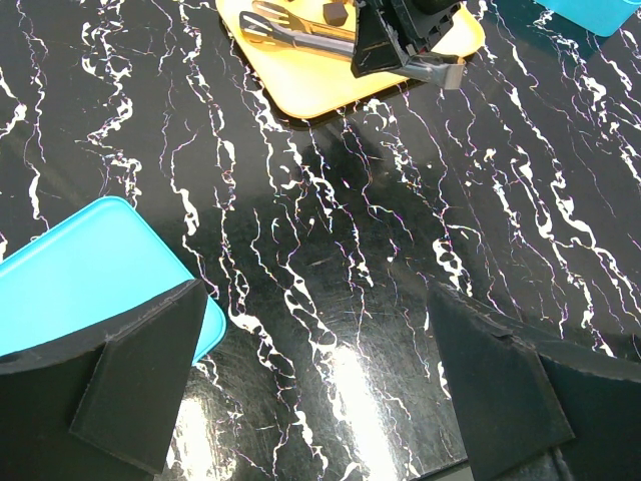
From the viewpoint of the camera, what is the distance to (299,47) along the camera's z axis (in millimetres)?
463

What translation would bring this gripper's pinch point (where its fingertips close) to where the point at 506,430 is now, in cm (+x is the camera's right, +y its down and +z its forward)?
(4.4, 2.4, -6.0)

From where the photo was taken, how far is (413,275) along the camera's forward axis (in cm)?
40.3

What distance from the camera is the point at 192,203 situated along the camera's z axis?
1.314 feet

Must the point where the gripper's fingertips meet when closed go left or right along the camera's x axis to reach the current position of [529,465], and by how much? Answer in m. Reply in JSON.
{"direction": "right", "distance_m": 0.045}

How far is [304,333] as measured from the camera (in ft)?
1.22

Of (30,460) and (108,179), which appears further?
(108,179)

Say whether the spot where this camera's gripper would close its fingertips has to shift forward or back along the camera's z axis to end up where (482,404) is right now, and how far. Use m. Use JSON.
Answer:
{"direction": "back", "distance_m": 0.047}

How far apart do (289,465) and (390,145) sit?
1.127ft

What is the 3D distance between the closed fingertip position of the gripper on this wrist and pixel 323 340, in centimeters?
23.2

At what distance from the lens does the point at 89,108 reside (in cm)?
42.3

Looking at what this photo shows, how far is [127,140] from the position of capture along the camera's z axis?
41.6 centimetres

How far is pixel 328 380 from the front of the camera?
359 millimetres

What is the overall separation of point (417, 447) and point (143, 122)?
0.43 metres

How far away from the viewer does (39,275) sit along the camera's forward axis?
1.171ft

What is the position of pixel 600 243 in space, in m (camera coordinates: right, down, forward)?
(0.319, -0.001, 0.443)

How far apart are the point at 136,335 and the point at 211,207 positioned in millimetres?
320

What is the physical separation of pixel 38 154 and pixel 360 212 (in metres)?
0.34

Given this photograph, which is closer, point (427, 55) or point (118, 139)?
point (427, 55)

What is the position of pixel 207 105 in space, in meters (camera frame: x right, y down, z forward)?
(-0.130, -0.157, 0.442)

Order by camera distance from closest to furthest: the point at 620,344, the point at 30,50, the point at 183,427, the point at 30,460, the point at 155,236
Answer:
the point at 30,460, the point at 183,427, the point at 155,236, the point at 620,344, the point at 30,50

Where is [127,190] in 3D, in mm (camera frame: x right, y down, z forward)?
(-199, -54, 397)

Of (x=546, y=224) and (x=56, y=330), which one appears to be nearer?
(x=56, y=330)

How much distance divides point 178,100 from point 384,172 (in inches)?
9.71

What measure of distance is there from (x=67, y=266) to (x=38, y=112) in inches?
7.20

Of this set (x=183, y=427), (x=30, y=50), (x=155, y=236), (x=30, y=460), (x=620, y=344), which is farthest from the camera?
(x=30, y=50)

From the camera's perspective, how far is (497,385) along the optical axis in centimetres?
9.4
